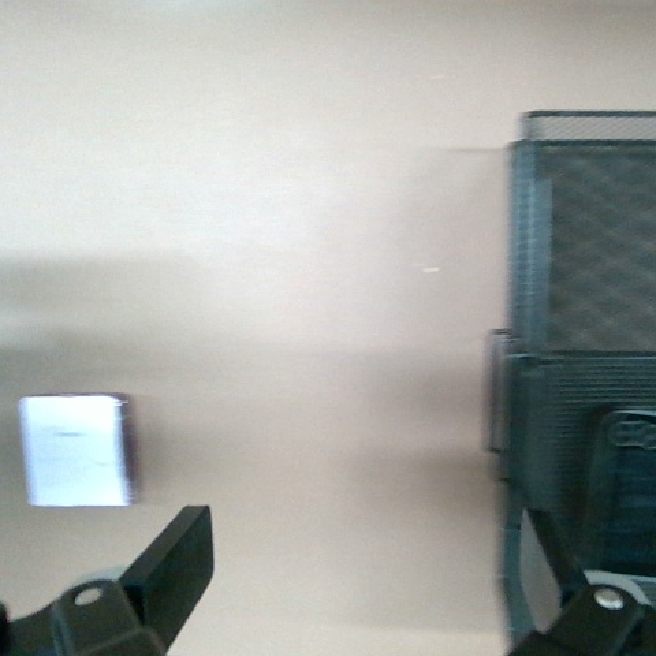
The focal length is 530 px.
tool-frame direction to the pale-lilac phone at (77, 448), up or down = down
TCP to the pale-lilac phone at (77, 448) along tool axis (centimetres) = 23
